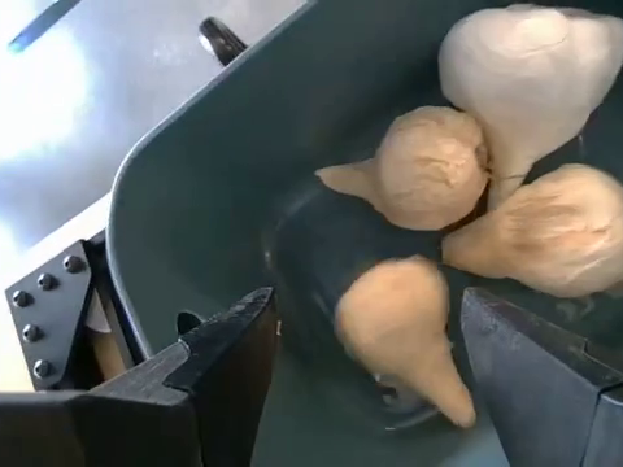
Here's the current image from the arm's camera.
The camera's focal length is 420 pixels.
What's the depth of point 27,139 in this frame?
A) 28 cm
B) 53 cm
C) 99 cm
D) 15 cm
A) 28 cm
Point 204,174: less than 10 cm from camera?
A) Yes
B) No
B) No
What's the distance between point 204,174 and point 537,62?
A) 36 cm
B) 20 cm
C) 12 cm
C) 12 cm
